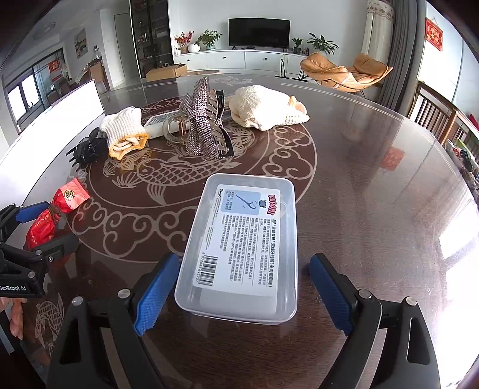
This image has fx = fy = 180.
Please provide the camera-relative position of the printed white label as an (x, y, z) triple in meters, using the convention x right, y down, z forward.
[-0.002, 0.026, 0.089]
